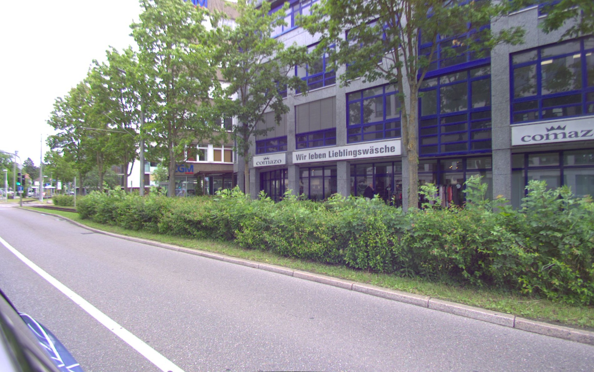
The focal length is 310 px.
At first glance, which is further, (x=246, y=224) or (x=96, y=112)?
(x=96, y=112)

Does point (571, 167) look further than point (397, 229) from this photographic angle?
Yes

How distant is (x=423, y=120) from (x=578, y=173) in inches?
258

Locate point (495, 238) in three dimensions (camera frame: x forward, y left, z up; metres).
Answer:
(4.16, -2.73, -0.70)

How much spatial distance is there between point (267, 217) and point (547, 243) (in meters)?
4.95

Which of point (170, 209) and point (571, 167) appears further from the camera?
point (571, 167)

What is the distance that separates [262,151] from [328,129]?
5.69m

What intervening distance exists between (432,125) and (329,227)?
1117cm

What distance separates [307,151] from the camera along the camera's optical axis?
18.6 metres

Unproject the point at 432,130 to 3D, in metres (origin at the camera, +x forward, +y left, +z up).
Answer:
(14.73, -6.70, 2.54)

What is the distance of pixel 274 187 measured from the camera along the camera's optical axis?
2857 cm

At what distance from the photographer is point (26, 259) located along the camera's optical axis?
7045mm

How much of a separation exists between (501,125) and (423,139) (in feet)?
10.8

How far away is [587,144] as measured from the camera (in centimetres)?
1207

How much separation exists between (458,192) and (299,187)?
9000mm

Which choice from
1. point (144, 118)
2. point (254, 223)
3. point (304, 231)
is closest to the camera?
point (304, 231)

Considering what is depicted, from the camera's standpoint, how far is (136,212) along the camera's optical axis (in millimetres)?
10990

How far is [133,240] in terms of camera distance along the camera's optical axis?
402 inches

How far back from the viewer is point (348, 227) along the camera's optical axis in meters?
5.60

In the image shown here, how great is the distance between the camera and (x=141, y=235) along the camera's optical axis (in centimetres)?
1074

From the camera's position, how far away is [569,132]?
35.7ft

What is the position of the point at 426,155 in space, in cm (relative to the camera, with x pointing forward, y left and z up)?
(1485, -644, 136)

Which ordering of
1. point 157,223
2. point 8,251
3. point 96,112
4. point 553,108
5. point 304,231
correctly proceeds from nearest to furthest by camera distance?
1. point 304,231
2. point 8,251
3. point 157,223
4. point 553,108
5. point 96,112
